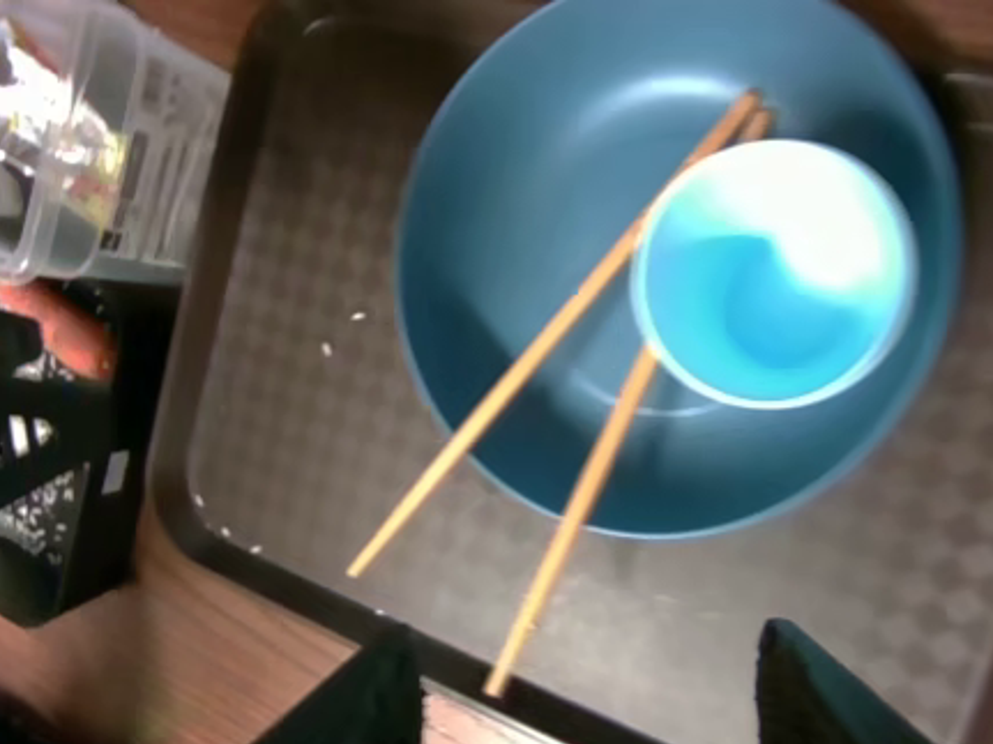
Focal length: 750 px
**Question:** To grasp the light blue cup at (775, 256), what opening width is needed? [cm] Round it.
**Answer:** Approximately 8cm

